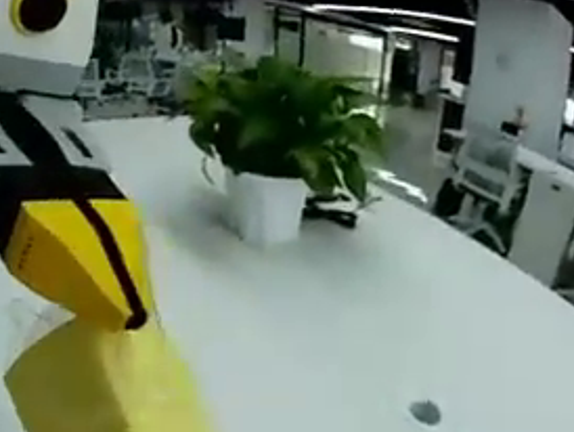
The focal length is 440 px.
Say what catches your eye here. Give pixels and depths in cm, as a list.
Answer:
- potted plant (281, 118): 69.5 cm
- large yellow silicone block (118, 422): 12.6 cm
- white table (367, 328): 60.8 cm

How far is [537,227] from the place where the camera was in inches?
106.79

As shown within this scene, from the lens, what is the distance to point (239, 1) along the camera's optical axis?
5.75m

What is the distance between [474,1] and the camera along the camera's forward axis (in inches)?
194.30

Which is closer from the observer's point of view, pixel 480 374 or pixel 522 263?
pixel 480 374

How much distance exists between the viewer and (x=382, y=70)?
589.2cm

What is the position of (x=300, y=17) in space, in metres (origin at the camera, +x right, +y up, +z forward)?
(0.349, 2.817, 5.911)

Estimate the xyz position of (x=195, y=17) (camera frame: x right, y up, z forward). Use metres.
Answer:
(-1.074, 2.792, 5.668)

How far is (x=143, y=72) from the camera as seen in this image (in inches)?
208.80

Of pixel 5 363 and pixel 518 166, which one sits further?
pixel 518 166

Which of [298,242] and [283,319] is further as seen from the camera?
[298,242]

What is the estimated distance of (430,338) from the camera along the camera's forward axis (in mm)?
610

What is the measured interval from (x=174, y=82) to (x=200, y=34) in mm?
919

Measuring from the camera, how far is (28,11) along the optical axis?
15.1 centimetres

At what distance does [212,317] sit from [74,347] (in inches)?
17.37

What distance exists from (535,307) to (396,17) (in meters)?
5.76

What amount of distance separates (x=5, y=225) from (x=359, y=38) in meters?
6.37

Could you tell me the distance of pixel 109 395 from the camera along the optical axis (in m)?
0.13
